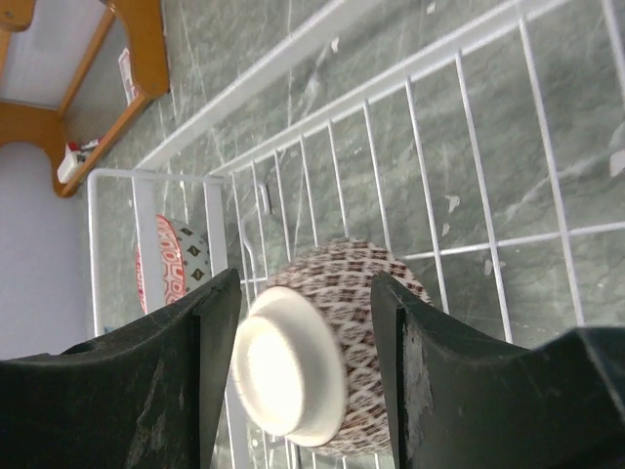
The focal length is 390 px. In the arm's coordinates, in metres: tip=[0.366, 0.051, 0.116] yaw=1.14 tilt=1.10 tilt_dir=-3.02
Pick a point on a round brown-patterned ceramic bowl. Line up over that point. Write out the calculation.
Round brown-patterned ceramic bowl: at (305, 356)
Spot straight below the gripper: (445, 257)
Error right in the picture ≈ -0.008 m
Error up in the picture ≈ -0.035 m
Picture right, in the arm's axes = (cos(yaw), sin(yaw)) = (cos(1.14), sin(1.14)) = (0.418, 0.909)
Picture up, in the arm's axes = (-sin(yaw), cos(yaw)) = (-0.909, 0.418)
Move = error right × picture right + error up × picture up = -0.008 × (0.418, 0.909) + (-0.035) × (-0.909, 0.418) = (0.028, -0.022) m
Goal = tip + move = (0.366, 0.051) + (0.028, -0.022) = (0.394, 0.029) m
Length of the move = √(0.028² + (-0.022)²) = 0.036 m
Already lined up (within 0.02 m)? 0.036 ≥ 0.02, so no
